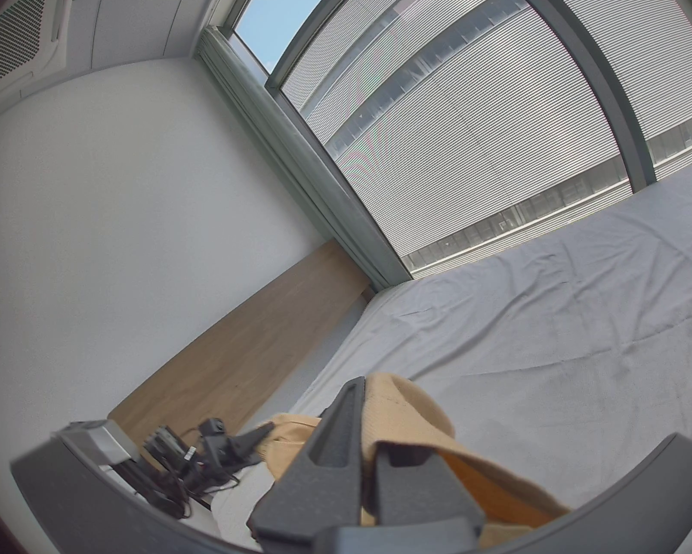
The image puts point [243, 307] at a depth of 0.99 metres.
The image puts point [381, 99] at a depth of 0.96 metres.
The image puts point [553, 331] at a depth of 0.40 metres.
